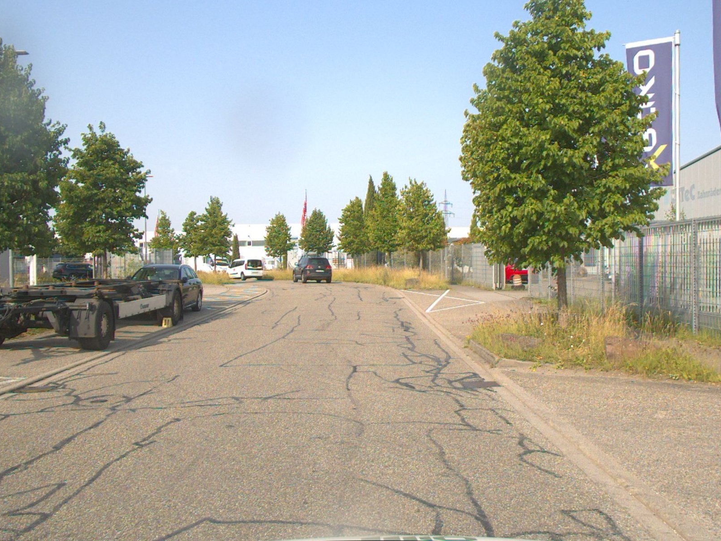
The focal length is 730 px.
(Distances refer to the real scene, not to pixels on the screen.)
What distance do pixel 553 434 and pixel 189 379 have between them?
5.43 metres

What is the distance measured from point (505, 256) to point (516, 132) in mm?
1977

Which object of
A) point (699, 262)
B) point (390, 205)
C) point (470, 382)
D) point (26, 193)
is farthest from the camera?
point (390, 205)

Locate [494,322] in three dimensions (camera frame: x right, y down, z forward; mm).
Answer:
(2357, 876, 12779)

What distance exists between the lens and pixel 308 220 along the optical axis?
59.8 m

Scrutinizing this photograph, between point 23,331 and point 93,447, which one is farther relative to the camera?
point 23,331

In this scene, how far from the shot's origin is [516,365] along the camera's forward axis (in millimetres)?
10549

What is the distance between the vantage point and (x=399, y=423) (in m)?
7.27

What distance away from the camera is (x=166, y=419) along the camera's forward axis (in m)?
7.60

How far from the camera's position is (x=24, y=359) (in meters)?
12.8

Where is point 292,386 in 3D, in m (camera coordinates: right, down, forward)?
(-0.88, 1.43, 9.42)

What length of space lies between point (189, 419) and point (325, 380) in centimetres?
262

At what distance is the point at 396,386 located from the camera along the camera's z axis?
9.44 metres

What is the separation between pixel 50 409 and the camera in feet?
27.9

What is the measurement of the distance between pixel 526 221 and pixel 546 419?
13.7 ft

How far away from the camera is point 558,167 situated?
1093cm

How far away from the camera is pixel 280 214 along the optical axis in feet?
219

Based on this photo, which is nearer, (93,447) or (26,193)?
(93,447)

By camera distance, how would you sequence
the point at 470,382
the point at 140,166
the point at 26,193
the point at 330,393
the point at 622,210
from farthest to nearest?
the point at 140,166 → the point at 26,193 → the point at 622,210 → the point at 470,382 → the point at 330,393

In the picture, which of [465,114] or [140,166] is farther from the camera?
[140,166]

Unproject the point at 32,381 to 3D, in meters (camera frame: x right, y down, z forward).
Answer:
(-4.71, 1.51, 10.60)

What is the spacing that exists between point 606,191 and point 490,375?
3374mm

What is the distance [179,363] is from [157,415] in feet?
14.0
